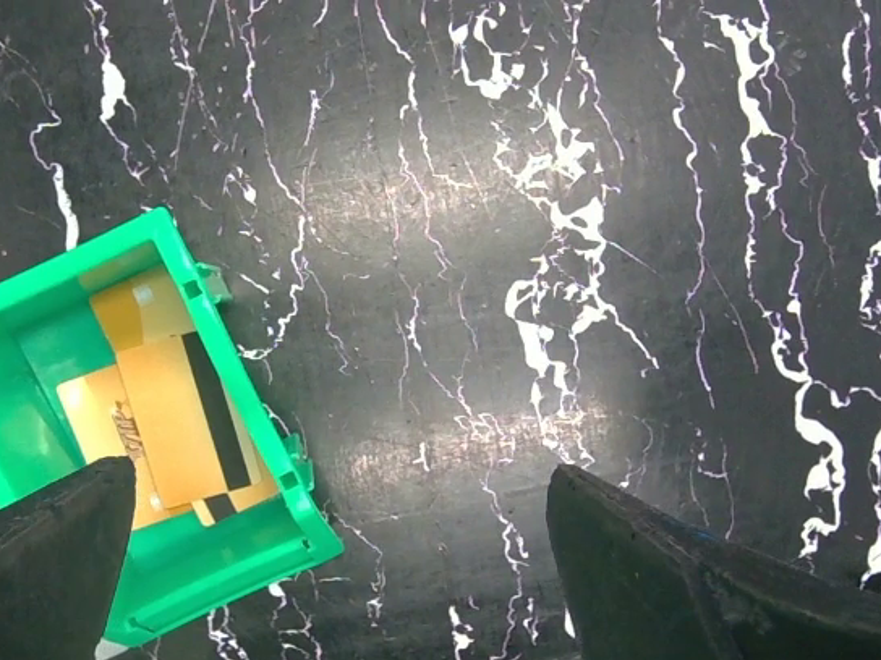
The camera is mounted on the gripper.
Prompt: How far ahead of the fingertips is the green bin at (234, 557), measured along the gripper's pointing direction, in mm? Number only.
Response: 76

Prompt: State the lateral offset of the green bin with respect to the gripper tips. (Unit: mm) Number only. Use signs: + is right.
Response: -54

